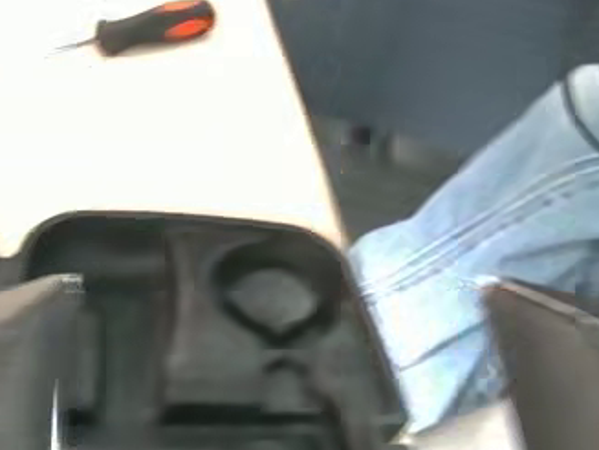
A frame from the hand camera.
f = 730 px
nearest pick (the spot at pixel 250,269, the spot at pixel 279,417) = The spot at pixel 279,417.
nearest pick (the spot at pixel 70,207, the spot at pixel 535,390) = The spot at pixel 535,390.
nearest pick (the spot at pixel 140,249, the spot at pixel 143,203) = The spot at pixel 140,249.
